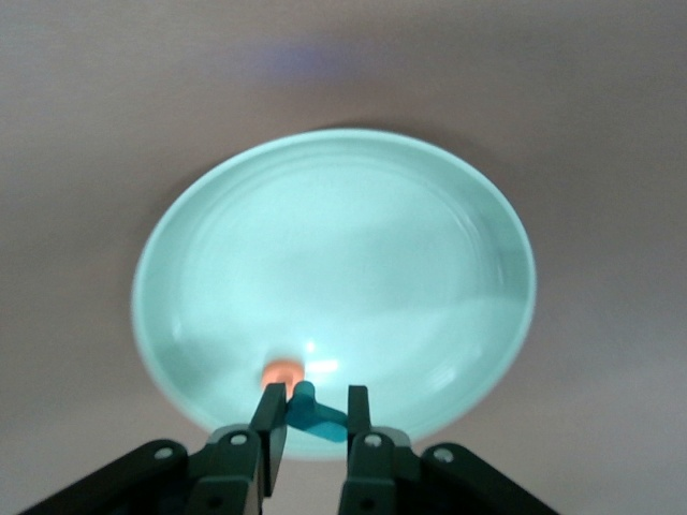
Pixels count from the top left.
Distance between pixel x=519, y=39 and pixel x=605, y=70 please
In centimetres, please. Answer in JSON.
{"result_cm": 4.5}
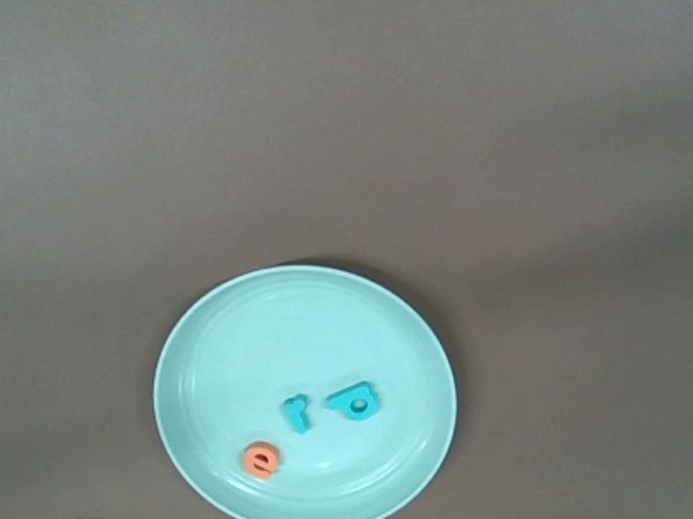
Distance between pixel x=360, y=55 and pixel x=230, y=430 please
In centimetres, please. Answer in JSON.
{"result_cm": 26.2}
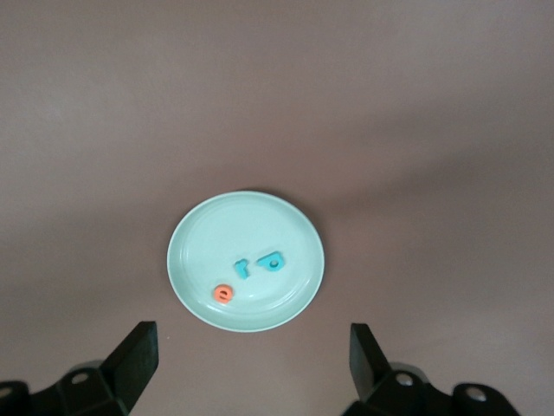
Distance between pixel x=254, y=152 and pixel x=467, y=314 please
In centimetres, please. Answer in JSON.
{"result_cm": 38.6}
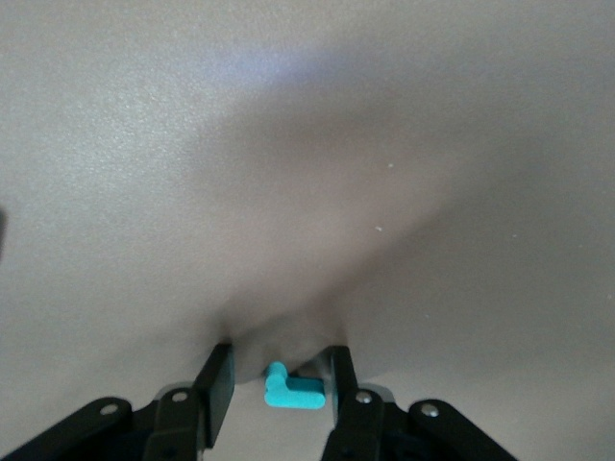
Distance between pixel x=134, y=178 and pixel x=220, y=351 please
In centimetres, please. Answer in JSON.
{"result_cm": 7.5}
